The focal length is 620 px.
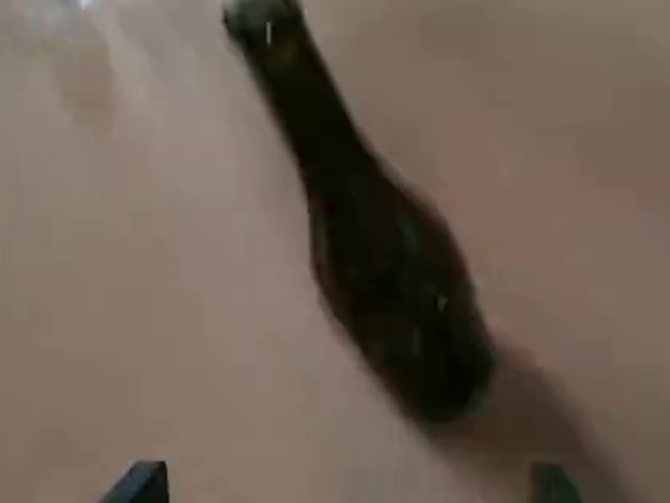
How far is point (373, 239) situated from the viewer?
314 millimetres

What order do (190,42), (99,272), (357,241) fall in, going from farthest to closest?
(190,42) > (99,272) > (357,241)

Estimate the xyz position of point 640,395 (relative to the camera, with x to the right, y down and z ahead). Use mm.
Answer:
(199, 94, 383)

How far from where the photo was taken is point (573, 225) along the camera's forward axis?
47.3 centimetres

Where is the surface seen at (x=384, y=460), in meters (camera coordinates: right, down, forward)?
(0.034, 0.145, 0.420)

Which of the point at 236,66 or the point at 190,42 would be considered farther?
the point at 190,42

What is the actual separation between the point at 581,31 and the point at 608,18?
29 mm

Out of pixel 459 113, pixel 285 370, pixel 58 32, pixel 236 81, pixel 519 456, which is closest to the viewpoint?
pixel 519 456

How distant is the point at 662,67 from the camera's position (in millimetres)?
533

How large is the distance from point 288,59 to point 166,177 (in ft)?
1.528

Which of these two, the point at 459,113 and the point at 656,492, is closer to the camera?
the point at 656,492

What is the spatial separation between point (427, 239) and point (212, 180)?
377 millimetres

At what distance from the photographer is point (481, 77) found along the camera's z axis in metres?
0.606

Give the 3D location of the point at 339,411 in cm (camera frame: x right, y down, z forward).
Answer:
(0.4, 11.8, 45.3)

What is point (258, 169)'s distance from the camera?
0.640 meters

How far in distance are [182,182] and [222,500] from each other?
0.346 metres

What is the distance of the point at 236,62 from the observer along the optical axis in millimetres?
766

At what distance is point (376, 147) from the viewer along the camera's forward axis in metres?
0.601

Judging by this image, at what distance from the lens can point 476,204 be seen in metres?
0.519

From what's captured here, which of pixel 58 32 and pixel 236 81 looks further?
pixel 58 32

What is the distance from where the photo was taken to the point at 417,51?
66.2cm

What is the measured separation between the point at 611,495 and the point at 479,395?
105mm

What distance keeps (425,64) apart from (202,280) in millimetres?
317
